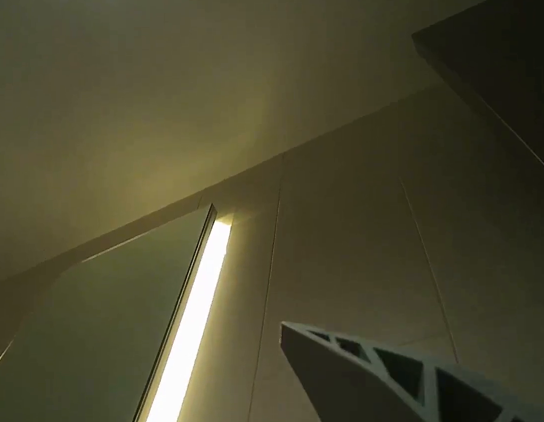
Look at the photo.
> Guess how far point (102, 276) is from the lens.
1336 millimeters
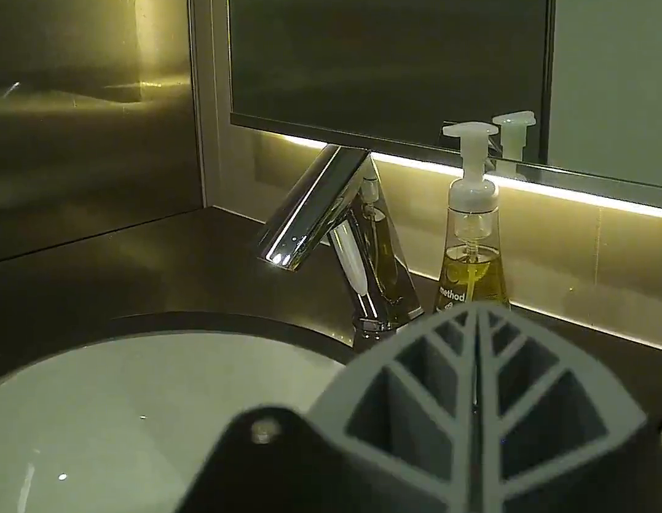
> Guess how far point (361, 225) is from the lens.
535 millimeters
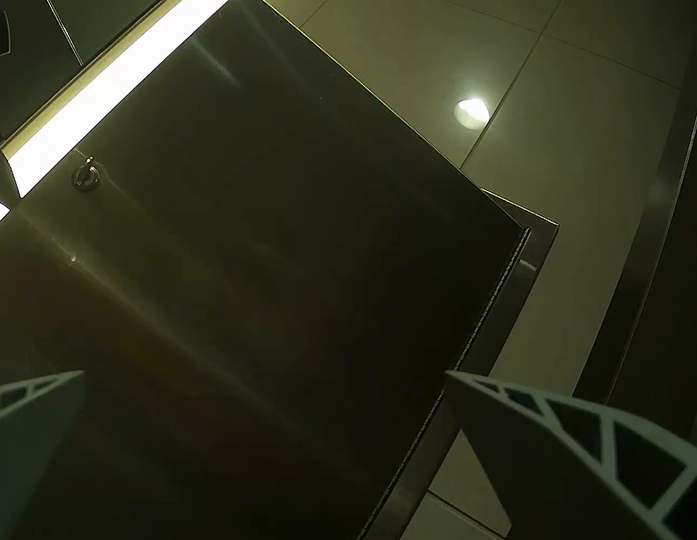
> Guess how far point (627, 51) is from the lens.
706 millimeters
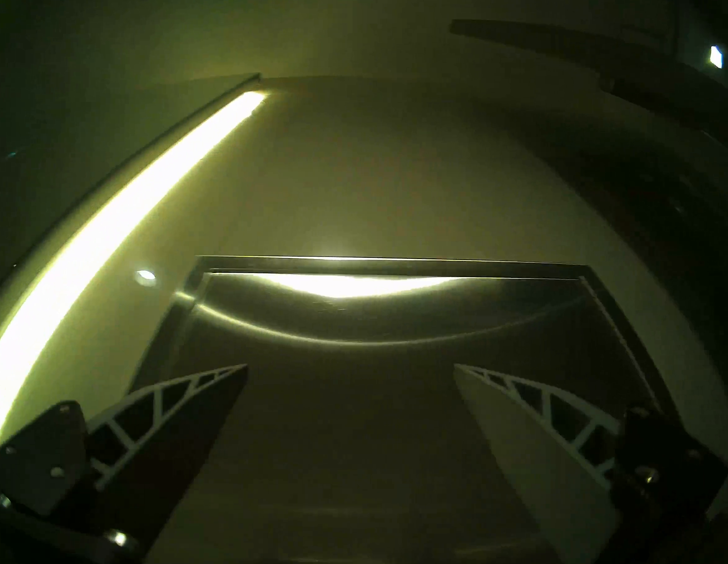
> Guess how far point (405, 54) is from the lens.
1155 millimeters
